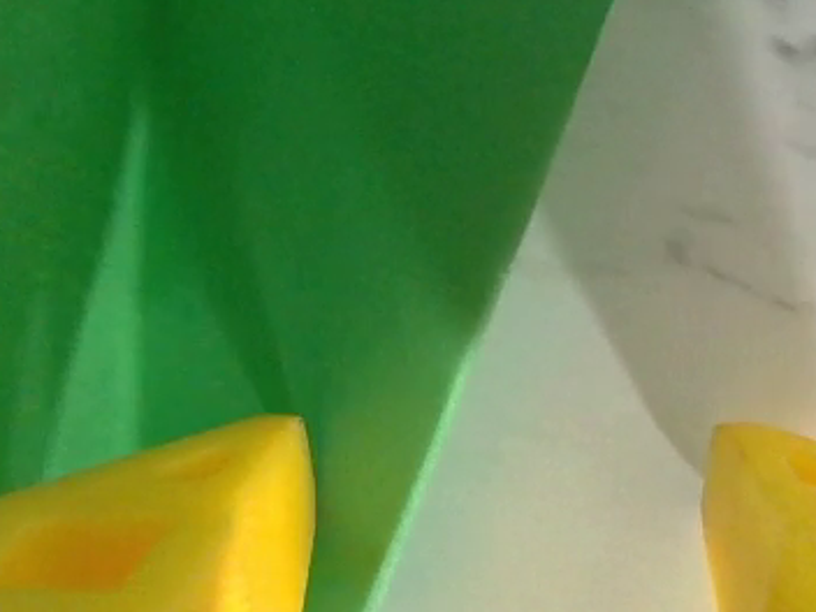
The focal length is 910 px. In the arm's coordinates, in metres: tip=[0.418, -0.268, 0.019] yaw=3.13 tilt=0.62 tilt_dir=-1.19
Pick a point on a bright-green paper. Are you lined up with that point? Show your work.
Bright-green paper: pixel (186, 5)
Spot straight below the gripper: (524, 454)
Error right in the image ≈ -0.043 m
Error up in the image ≈ 0.053 m
Image right, in the arm's axes = (cos(yaw), sin(yaw)) = (cos(3.13), sin(3.13)) = (-1.000, 0.012)
Image up, in the arm's axes = (-sin(yaw), cos(yaw)) = (-0.012, -1.000)
Move = error right × image right + error up × image up = -0.043 × (-1.000, 0.012) + 0.053 × (-0.012, -1.000) = (0.042, -0.054) m
Goal = tip + move = (0.418, -0.268) + (0.042, -0.054) = (0.460, -0.322) m
Distance to move = √(0.042² + (-0.054)²) = 0.068 m
Lined up (within 0.02 m)? 0.068 ≥ 0.02, so no
